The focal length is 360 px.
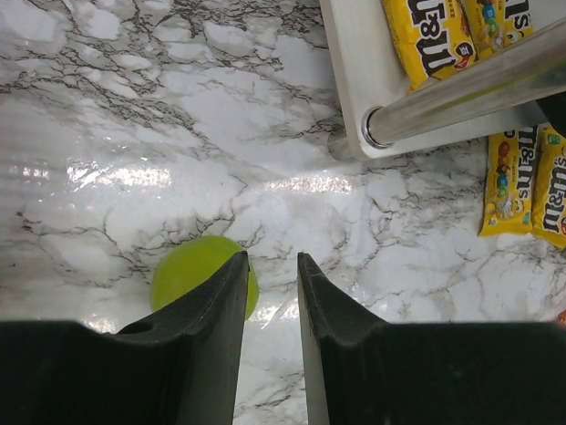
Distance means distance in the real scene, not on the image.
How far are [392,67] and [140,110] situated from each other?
0.187m

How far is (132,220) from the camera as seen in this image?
0.264 m

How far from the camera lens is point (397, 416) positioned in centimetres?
3.0

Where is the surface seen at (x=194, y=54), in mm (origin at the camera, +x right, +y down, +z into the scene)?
(-69, -123, 278)

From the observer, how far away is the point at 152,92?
268 mm

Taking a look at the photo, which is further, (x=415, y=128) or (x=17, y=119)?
(x=17, y=119)

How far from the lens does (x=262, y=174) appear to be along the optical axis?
0.968ft

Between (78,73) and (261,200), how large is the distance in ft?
0.525

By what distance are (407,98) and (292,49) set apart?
5.20 inches

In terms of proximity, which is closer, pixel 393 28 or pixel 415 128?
pixel 415 128

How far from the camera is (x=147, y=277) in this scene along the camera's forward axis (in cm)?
26.8

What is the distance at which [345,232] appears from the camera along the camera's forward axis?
320mm

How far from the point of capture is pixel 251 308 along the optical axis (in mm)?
254

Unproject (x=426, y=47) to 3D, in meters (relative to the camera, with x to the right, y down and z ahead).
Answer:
(0.098, -0.113, 0.243)

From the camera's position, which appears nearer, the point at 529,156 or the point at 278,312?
the point at 278,312

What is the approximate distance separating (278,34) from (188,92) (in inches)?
3.64

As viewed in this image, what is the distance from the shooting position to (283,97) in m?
0.301

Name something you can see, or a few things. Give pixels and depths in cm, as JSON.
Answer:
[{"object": "shelf leg", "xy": [467, 90], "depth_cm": 17.1}]
